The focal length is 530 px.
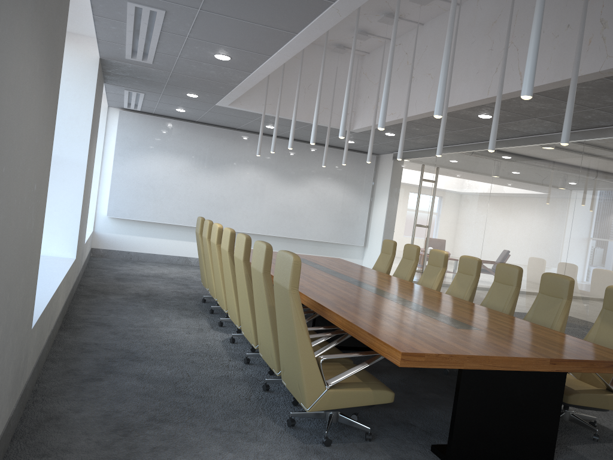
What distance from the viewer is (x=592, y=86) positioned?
583cm

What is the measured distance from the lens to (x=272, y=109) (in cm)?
1028

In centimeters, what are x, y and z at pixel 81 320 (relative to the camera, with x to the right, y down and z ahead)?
(-281, 113, 662)

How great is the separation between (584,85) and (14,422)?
6.19 metres

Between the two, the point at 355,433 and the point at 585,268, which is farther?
the point at 585,268

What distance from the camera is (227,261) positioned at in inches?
246

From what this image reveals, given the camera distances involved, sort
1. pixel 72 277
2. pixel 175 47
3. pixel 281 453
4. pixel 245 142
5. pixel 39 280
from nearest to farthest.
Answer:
pixel 281 453 < pixel 39 280 < pixel 175 47 < pixel 72 277 < pixel 245 142

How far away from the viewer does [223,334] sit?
6888 millimetres

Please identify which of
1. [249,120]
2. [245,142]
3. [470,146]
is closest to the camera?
[470,146]

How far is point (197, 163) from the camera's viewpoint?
12.8 metres

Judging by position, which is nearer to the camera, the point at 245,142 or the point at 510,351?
the point at 510,351

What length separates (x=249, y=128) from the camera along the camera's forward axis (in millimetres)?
12774

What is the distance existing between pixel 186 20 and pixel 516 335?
4.43 meters

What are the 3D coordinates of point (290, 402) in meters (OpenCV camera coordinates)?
(-0.14, 1.56, 4.81)

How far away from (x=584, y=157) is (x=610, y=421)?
410cm

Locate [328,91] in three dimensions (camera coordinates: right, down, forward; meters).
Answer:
(0.45, -2.76, 10.63)

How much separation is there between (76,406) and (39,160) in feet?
6.44

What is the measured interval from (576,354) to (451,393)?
70.9 inches

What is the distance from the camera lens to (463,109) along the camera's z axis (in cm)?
778

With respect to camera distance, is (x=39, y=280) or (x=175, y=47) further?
(x=175, y=47)

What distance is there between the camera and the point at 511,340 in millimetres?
4410

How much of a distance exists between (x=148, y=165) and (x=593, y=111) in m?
9.30

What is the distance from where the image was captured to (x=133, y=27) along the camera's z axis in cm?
627
